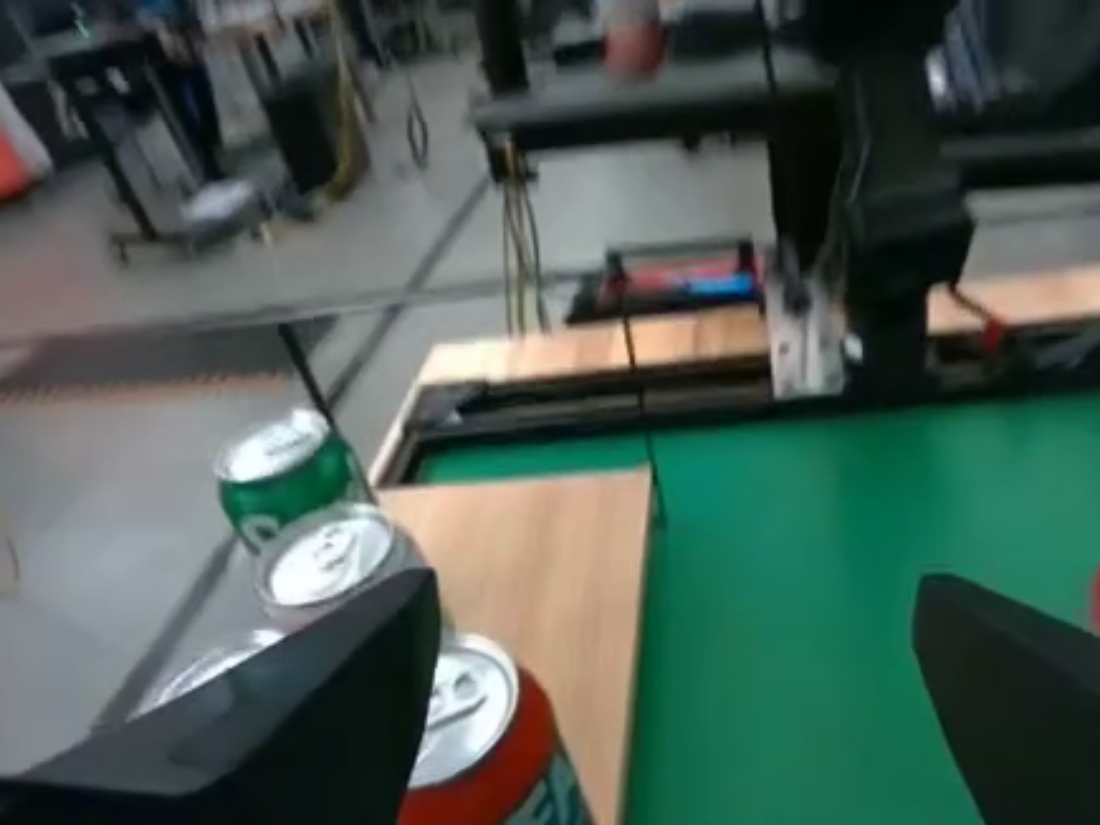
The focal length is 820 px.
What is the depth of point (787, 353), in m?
0.63
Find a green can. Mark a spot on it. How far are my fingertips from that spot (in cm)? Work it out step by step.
Where the fingertips would meet: pixel (679, 606), depth ≈ 11.0 cm
Green can: pixel (284, 469), depth ≈ 36.4 cm
Ahead = object depth − fingertip depth = 36.4 − 11.0 = 25.4 cm
Right of the fingertips ≈ -15.2 cm
Down from the fingertips ≈ -1.6 cm
Total distance = √(ahead² + right² + down²) = √(25.4² + (-15.2)² + (-1.6)²) = 29.6 cm
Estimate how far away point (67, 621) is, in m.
1.92
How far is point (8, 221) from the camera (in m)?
4.90
